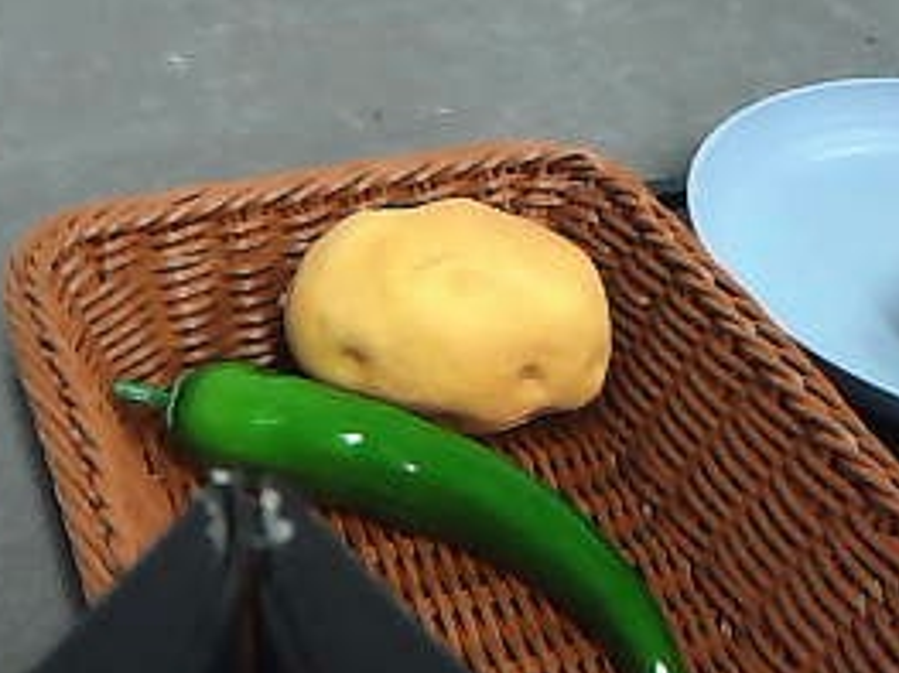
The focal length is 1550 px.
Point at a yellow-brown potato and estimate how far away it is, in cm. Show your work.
Pixel: (452, 309)
Edge pixels: (305, 258), (608, 364)
Apparent size = √((608 − 305)² + (364 − 258)²) = 321 px
Real size ≈ 8.7 cm
Distance from the camera = focal length × real size ÷ apparent size = 1550 × 8.7 ÷ 321 = 42.0 cm
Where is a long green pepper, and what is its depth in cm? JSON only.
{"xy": [353, 452], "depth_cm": 40.1}
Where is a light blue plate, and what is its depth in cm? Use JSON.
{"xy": [849, 196], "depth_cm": 55.6}
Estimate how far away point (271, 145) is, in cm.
58.4
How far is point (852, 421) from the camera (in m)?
0.38
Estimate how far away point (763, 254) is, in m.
0.52
